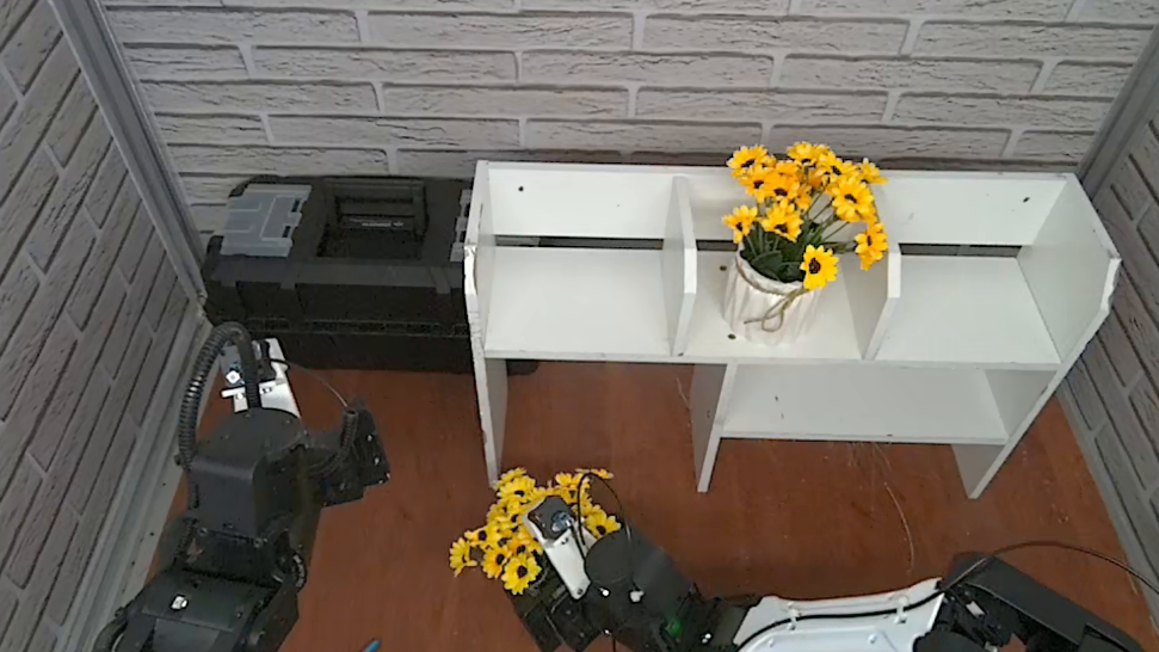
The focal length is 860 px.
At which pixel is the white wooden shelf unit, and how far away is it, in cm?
(984, 284), 90.2 cm
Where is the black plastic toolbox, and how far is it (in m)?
(322, 272), 1.016 m
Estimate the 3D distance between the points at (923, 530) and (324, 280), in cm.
76.0
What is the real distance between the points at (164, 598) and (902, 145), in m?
0.978
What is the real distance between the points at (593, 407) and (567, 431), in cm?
5.4
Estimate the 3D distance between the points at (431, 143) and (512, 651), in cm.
63.3
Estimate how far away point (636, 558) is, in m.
0.683
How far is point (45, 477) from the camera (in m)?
0.915
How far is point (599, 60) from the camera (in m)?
1.014
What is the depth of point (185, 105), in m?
1.068
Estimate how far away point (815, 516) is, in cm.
101.2
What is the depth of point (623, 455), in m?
1.065
